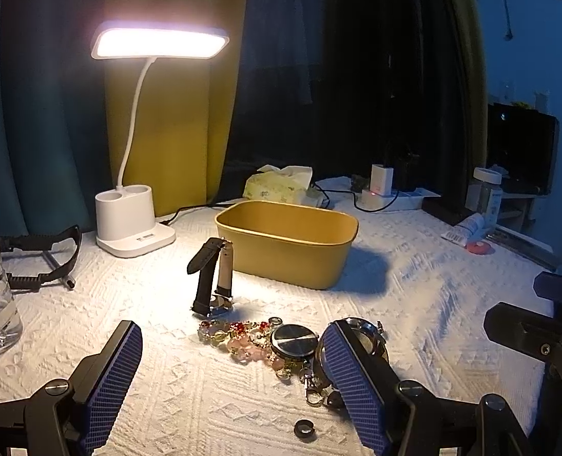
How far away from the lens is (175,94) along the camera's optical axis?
0.45 metres

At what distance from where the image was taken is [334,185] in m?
0.77

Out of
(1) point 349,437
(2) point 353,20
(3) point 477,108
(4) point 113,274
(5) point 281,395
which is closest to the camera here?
(1) point 349,437

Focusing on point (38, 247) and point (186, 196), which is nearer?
point (38, 247)

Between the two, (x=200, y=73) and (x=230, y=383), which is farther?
(x=200, y=73)

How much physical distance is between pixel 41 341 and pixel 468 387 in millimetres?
367

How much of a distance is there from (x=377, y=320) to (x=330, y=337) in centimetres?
19.7

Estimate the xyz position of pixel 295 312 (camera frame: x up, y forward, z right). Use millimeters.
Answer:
(-81, 300, 15)

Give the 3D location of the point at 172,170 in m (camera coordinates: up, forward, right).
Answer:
(0.100, 0.509, -0.183)

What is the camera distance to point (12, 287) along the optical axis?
252 mm

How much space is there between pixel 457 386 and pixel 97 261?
16.56 inches

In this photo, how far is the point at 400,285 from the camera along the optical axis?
351 millimetres

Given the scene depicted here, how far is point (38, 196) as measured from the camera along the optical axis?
371 millimetres

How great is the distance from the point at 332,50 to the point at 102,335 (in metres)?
1.19

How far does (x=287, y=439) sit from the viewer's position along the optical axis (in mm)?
166

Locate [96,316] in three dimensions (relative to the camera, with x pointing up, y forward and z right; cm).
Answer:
(-8.5, 25.5, -17.3)

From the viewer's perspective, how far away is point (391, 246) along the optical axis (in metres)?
0.46

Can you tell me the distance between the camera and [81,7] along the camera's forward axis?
1.030ft

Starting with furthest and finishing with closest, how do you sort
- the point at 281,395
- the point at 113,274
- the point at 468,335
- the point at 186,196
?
the point at 186,196 > the point at 113,274 > the point at 468,335 > the point at 281,395

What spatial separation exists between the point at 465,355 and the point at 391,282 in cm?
13.6

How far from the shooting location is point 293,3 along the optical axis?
3.361 ft

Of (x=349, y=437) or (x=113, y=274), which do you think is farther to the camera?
(x=113, y=274)

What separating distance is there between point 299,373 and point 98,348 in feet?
0.55
